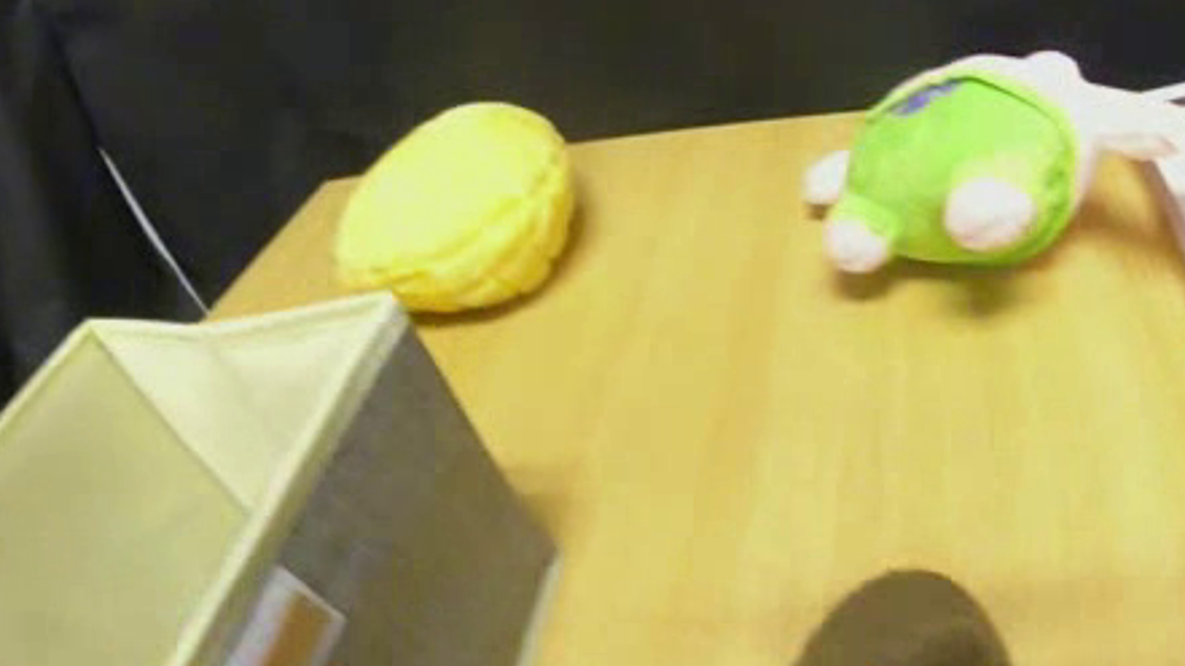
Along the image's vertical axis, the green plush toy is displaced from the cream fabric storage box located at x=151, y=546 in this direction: up.
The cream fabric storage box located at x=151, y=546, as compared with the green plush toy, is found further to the left in the image.
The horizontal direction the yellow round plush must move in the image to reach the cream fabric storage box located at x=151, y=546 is left.
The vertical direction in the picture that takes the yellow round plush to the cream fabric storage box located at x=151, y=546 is down.
